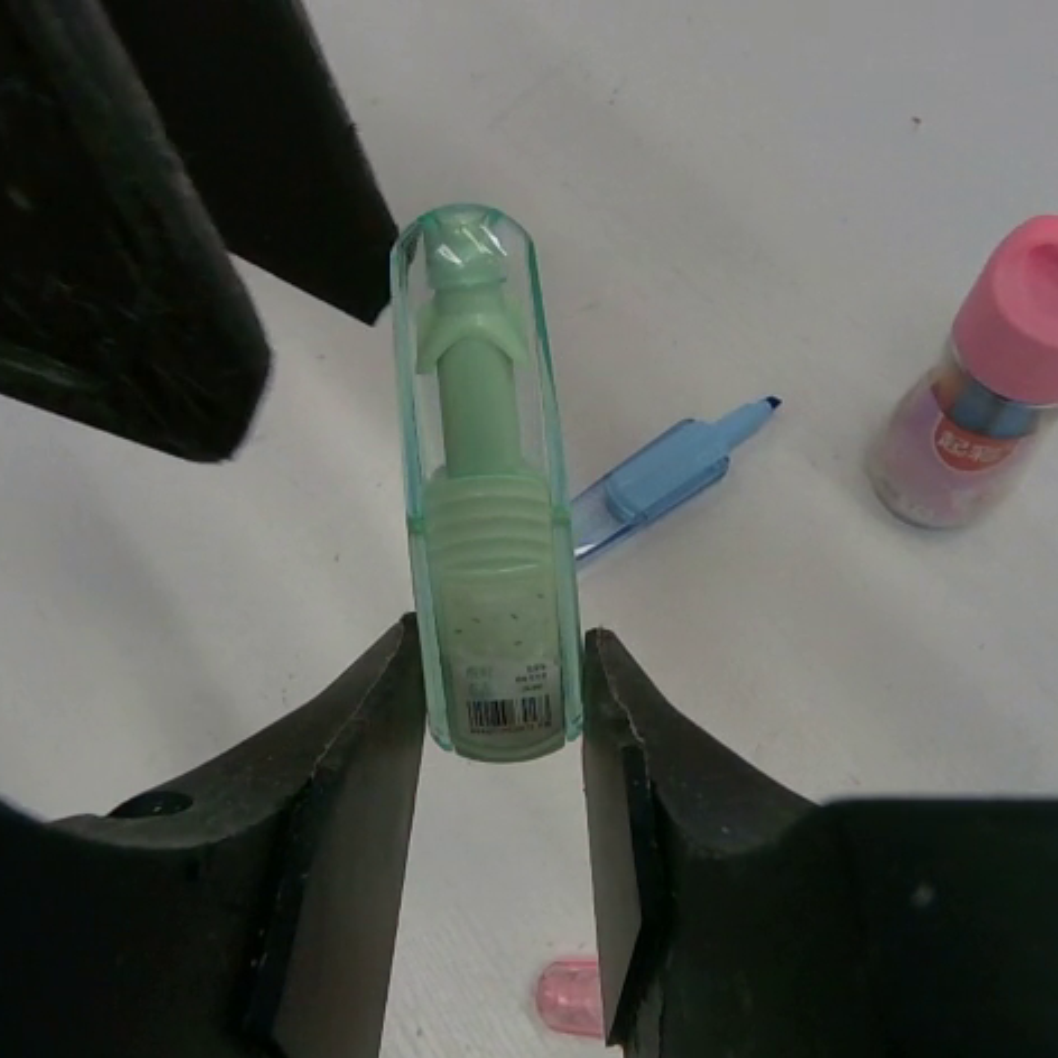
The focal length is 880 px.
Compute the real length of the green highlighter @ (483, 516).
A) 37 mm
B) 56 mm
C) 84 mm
C) 84 mm
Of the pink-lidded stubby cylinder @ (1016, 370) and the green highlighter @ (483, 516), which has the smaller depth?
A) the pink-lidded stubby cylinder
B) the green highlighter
B) the green highlighter
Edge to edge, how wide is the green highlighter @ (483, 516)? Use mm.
25 mm.
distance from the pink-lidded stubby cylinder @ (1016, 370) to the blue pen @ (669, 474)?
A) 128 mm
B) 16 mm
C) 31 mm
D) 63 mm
A) 128 mm
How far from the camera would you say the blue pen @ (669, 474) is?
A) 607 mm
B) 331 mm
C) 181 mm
B) 331 mm
